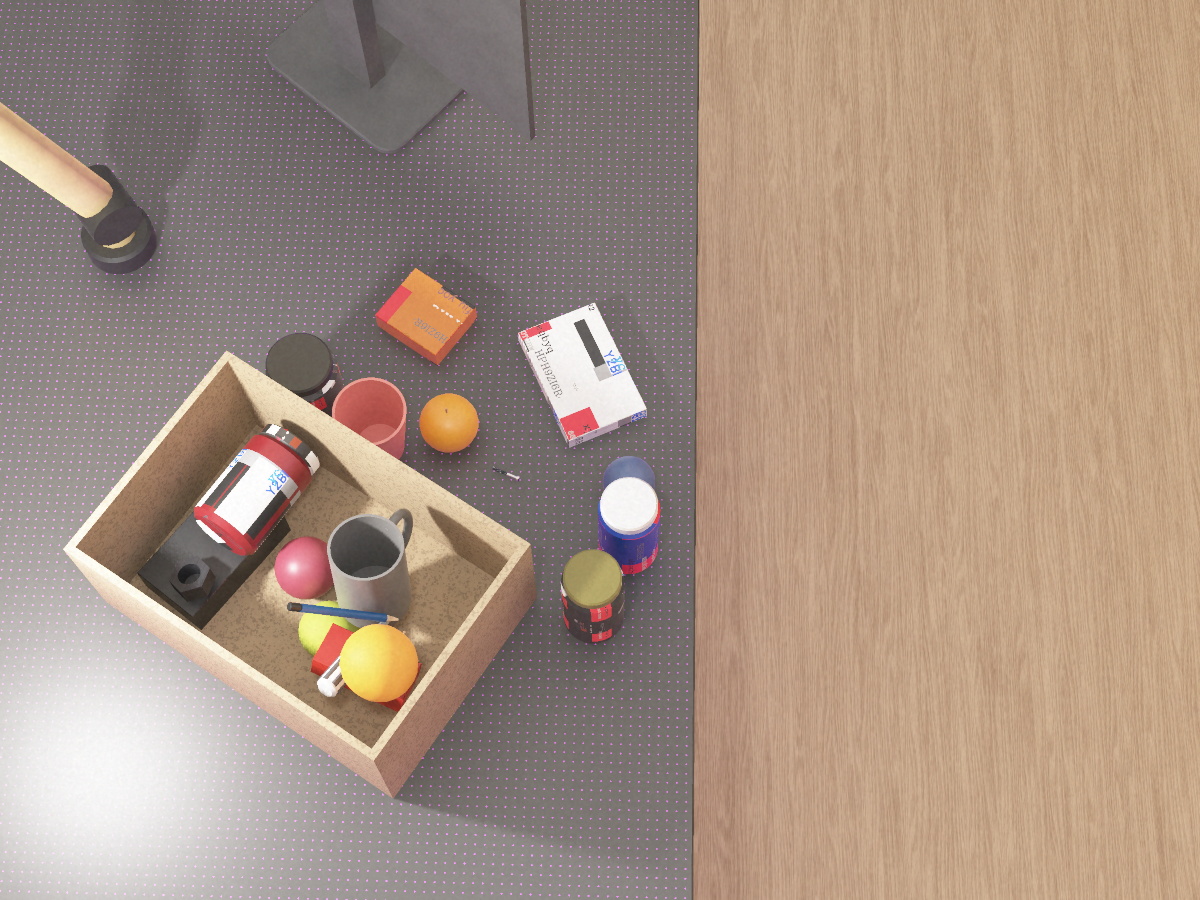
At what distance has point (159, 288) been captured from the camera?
2.15m

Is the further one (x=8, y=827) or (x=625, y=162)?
(x=625, y=162)

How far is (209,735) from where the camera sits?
1952 millimetres

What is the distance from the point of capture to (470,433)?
6.677 ft

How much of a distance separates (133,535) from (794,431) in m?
1.17

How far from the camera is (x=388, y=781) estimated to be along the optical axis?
1866 mm

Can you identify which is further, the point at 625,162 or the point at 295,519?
the point at 625,162

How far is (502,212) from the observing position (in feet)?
7.17

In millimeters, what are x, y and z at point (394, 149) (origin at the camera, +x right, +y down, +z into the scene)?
(-242, -353, 2210)

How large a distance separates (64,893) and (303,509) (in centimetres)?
46.5

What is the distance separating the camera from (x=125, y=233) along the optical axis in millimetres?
2098

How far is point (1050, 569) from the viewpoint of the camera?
2732 millimetres

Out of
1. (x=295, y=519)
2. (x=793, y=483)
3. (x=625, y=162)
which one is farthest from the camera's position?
(x=793, y=483)

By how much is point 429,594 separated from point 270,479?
8.38 inches

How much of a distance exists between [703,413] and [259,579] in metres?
0.99

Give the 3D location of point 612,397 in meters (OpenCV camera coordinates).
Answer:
(0.014, -0.058, 2.073)

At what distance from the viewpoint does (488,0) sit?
1900 mm
